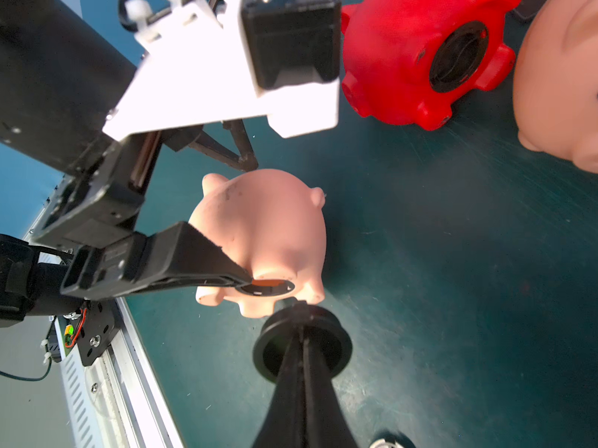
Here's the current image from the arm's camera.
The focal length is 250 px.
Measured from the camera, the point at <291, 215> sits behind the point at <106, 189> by 85mm.
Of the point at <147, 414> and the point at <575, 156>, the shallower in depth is the point at <575, 156>.
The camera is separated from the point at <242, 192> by 178mm.
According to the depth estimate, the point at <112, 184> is 96mm from the camera.
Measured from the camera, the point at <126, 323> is 328mm away.
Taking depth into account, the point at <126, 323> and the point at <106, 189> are 306mm apart.
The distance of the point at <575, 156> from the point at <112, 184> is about 236mm.
